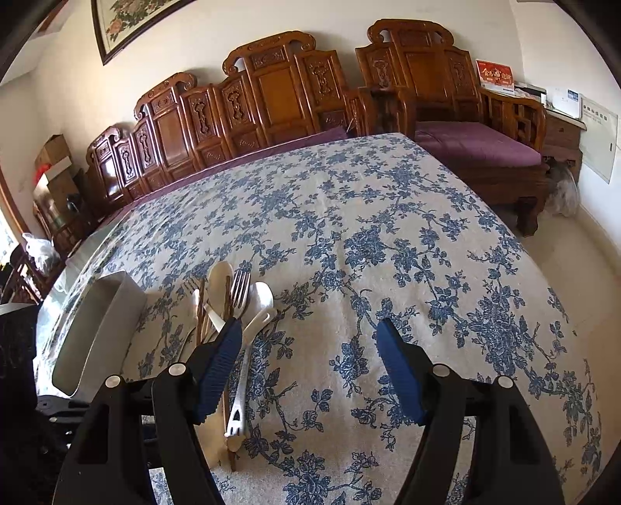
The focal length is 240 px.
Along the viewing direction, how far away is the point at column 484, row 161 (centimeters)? Looks like 59.9 centimeters.
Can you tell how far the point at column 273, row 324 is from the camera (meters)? That's 0.224 meters.
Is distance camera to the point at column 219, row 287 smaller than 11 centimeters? no
